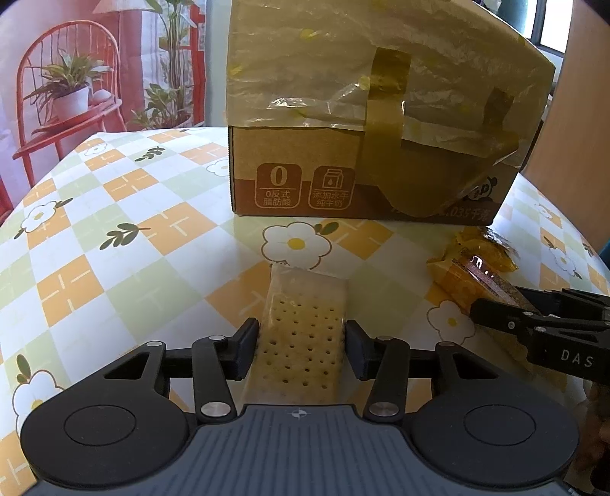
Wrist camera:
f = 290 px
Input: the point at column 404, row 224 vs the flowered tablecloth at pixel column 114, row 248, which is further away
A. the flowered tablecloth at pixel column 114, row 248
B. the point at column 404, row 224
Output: B.
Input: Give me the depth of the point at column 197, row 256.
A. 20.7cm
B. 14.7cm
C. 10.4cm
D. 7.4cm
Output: A.
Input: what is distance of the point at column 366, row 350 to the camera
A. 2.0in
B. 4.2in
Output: B.
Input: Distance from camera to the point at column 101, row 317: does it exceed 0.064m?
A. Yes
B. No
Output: A.
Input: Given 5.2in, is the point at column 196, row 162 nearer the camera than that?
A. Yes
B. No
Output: B.
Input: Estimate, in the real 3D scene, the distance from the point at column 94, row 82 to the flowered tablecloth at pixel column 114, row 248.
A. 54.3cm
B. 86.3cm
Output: B.
